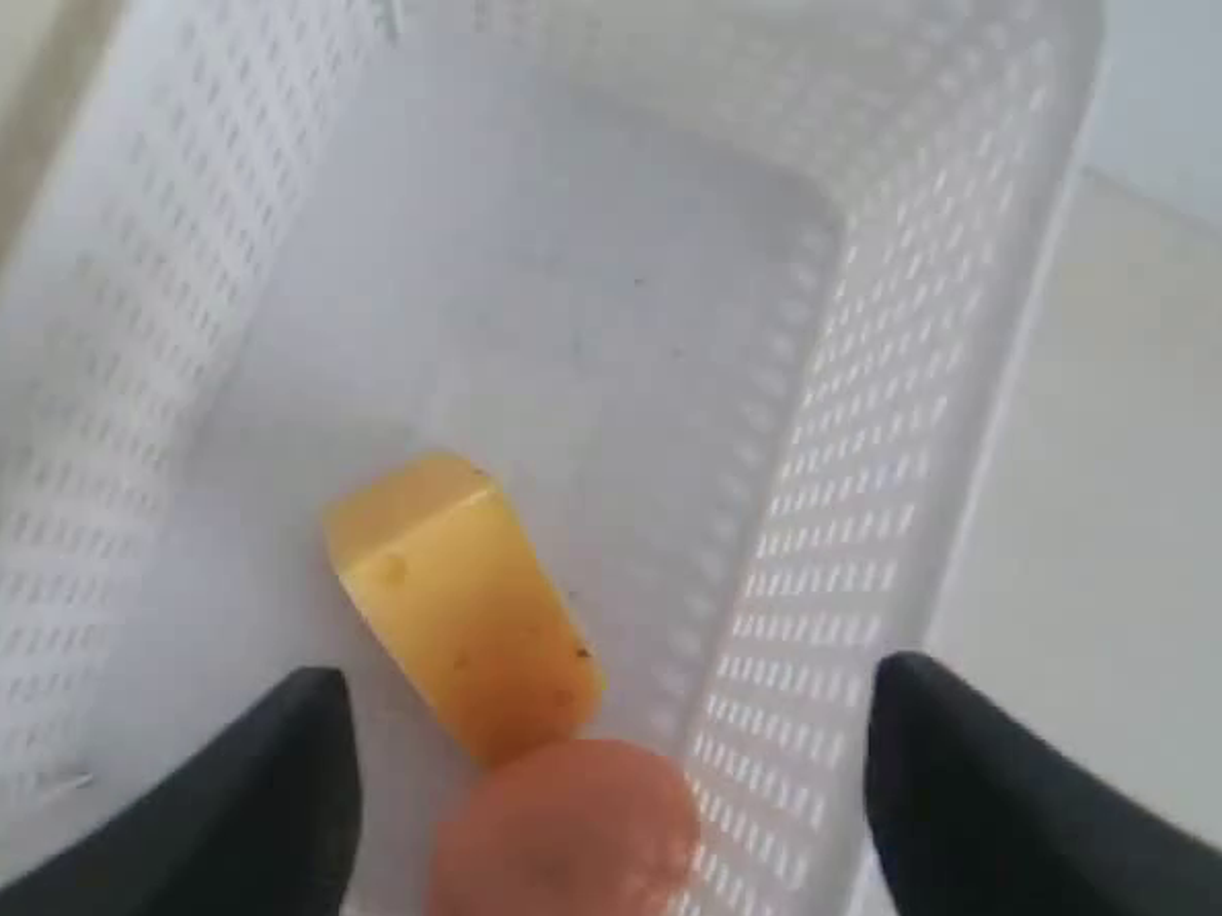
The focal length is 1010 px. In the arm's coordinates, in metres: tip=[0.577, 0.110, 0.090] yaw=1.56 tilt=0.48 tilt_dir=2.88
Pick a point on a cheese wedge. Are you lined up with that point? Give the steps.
Cheese wedge: pixel (459, 604)
Going straight down, the gripper lands at: (540, 663)
Offset right in the picture ~ -0.017 m
Offset up in the picture ~ 0.012 m
Picture right, in the arm's axes = (cos(yaw), sin(yaw)) = (cos(1.56), sin(1.56)) = (0.011, 1.000)
Picture up, in the arm's axes = (-sin(yaw), cos(yaw)) = (-1.000, 0.011)
Move = offset right * picture right + offset up * picture up = -0.017 * (0.011, 1.000) + 0.012 * (-1.000, 0.011) = (-0.012, -0.017) m
Goal = tip + move = (0.577, 0.110) + (-0.012, -0.017) = (0.565, 0.093) m
Distance to move = sqrt((-0.012)**2 + (-0.017)**2) = 0.021 m
Lined up (within 0.02 m)? 0.021 >= 0.02, so no
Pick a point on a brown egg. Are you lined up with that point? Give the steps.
Brown egg: pixel (561, 855)
Going straight down, the gripper lands at: (540, 663)
Offset right in the picture ~ 0.003 m
Offset up in the picture ~ -0.033 m
Picture right, in the arm's axes = (cos(yaw), sin(yaw)) = (cos(1.56), sin(1.56)) = (0.011, 1.000)
Picture up, in the arm's axes = (-sin(yaw), cos(yaw)) = (-1.000, 0.011)
Move = offset right * picture right + offset up * picture up = 0.003 * (0.011, 1.000) + (-0.033) * (-1.000, 0.011) = (0.033, 0.003) m
Goal = tip + move = (0.577, 0.110) + (0.033, 0.003) = (0.610, 0.113) m
Distance to move = sqrt(0.033**2 + 0.003**2) = 0.033 m
Lined up (within 0.02 m)? 0.033 >= 0.02, so no
